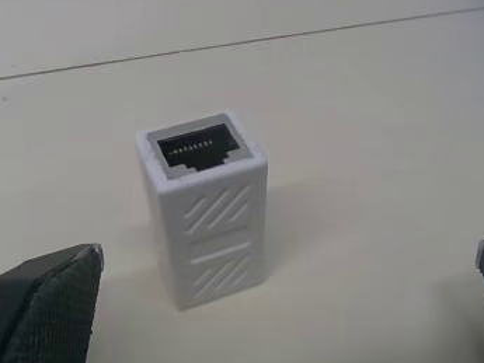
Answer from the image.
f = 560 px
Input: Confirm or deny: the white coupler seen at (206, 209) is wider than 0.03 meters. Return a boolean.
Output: false
